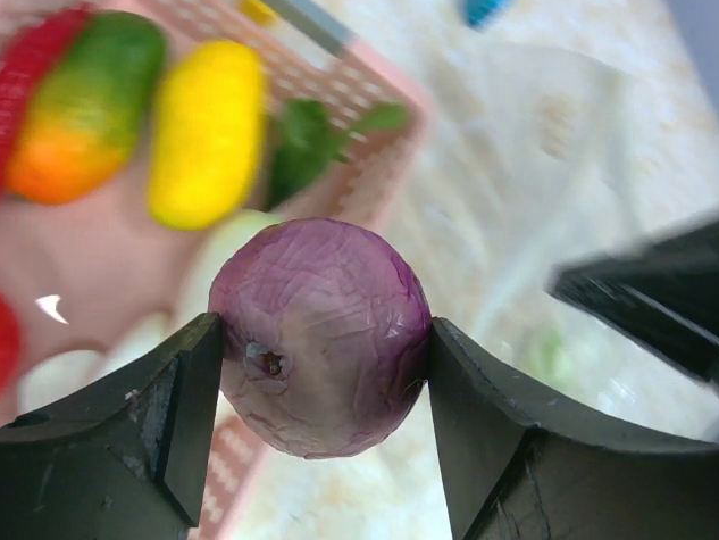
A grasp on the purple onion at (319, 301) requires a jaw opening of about 5.8 cm.
